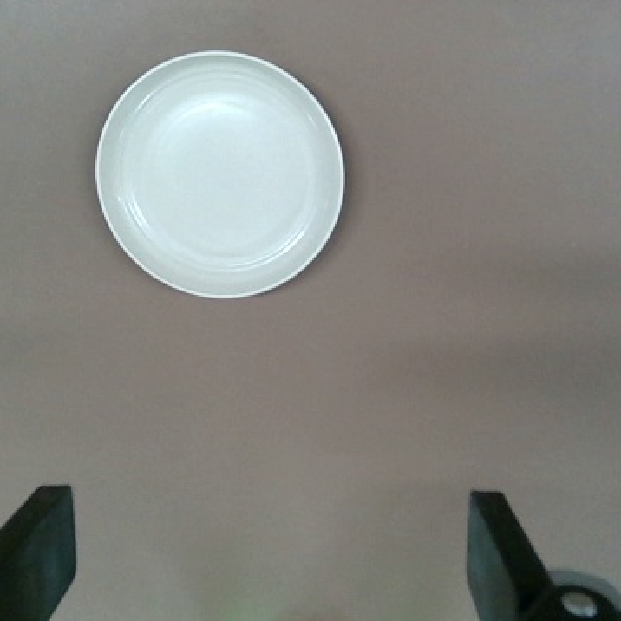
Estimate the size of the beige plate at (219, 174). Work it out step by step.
Real span ≈ 20.3 cm
Opposite edges: (94, 176), (346, 176)
Span in the image = 346 - 94 = 252 px
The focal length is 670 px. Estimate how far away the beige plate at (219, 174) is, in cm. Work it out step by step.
Depth = focal length · real span / span in the image = 670 · 20.3 / 252 = 54.0 cm
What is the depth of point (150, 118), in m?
0.543
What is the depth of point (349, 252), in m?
0.580
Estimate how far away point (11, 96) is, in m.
0.546
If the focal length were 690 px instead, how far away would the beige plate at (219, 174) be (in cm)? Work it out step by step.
Depth = focal length · real span / span in the image = 690 · 20.3 / 252 = 55.6 cm
